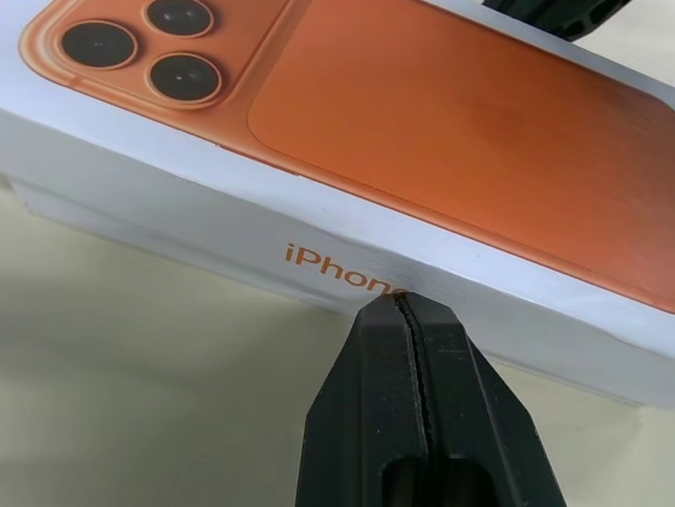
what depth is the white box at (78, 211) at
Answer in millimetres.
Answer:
108 millimetres
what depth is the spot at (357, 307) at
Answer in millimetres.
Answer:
104 millimetres
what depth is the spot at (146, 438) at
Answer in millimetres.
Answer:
94 millimetres
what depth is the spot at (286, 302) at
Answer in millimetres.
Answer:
112 millimetres
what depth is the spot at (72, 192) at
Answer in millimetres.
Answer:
97 millimetres
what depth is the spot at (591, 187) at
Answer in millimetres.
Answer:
103 millimetres
